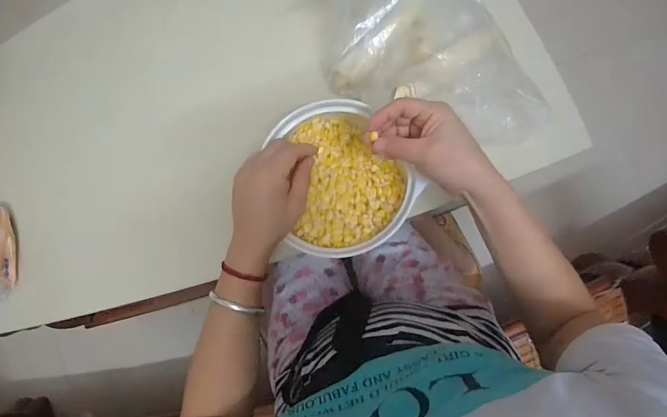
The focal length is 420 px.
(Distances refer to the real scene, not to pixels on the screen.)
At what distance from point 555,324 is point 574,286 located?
1.70 inches

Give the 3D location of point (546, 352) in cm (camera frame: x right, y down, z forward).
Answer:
(22.1, 15.2, 37.0)

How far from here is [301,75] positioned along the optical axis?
56.9cm

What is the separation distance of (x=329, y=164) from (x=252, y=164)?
0.364 ft

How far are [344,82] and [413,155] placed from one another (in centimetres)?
19.1

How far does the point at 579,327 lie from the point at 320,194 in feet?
1.068

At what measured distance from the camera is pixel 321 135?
0.487 metres

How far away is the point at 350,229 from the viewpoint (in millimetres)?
462

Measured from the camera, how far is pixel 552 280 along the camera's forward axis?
0.367 m

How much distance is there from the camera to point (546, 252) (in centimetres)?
36.8

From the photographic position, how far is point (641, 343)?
232 mm

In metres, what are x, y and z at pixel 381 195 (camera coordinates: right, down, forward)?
(0.057, -0.015, 0.486)

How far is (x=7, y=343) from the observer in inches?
42.77

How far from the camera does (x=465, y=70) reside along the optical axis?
51.0 centimetres

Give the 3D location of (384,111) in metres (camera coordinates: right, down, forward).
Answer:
(0.049, -0.091, 0.381)

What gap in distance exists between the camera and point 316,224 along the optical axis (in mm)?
460
